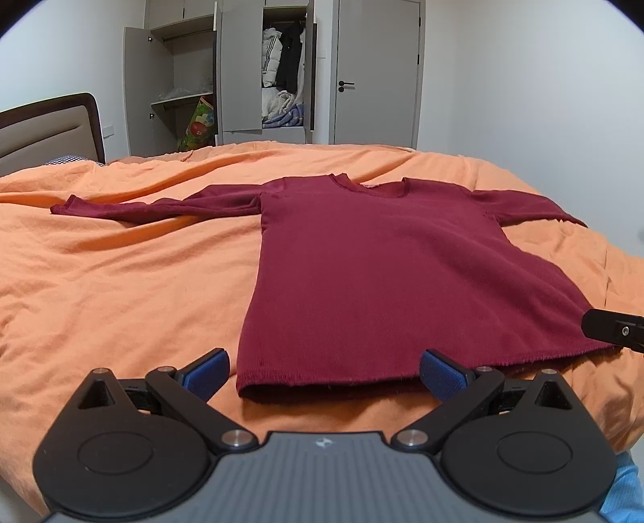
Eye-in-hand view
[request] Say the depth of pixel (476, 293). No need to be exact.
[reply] 0.28 m.
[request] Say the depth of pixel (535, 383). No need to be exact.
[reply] 0.08 m.
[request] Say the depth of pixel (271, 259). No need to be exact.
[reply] 0.32 m.
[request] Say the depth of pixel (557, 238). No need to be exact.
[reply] 0.44 m.
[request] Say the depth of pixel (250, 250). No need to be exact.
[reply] 0.35 m.
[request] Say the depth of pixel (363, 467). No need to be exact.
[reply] 0.05 m.
